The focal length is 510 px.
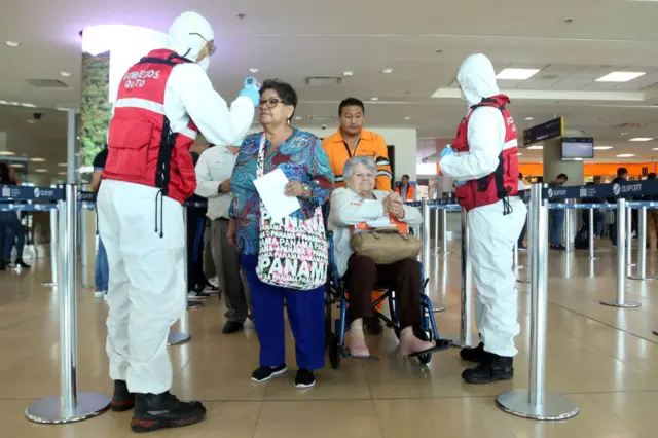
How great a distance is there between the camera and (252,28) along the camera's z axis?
6574mm

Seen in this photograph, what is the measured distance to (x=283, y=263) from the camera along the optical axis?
2.23 metres

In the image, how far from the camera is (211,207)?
3.70 meters

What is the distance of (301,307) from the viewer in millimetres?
2371

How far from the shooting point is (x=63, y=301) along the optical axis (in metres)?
2.05

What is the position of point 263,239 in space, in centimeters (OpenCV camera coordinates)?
(-29, 9, 227)

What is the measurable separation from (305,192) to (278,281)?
1.35ft

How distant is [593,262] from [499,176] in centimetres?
611

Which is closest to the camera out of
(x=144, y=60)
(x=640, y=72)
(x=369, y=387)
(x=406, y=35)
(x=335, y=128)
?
(x=144, y=60)

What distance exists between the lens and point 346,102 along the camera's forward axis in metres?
3.36

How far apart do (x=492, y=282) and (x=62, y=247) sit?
1904mm

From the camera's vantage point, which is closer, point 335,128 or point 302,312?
point 302,312

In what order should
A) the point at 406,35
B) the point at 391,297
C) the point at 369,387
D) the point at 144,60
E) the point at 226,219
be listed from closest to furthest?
1. the point at 144,60
2. the point at 369,387
3. the point at 391,297
4. the point at 226,219
5. the point at 406,35

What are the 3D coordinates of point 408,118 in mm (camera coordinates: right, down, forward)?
(2110, -2655, 13453)

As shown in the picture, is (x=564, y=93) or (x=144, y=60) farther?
(x=564, y=93)

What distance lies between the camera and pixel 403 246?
2678mm

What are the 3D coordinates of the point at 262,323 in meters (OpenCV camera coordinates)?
(-0.32, 0.50, 2.42)

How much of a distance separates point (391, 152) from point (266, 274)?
528 inches

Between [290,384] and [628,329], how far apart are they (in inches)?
96.3

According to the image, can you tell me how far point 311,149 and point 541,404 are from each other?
1468 mm

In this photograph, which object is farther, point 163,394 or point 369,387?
point 369,387

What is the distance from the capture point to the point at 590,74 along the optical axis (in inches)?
377

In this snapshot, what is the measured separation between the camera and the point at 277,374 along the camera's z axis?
249cm
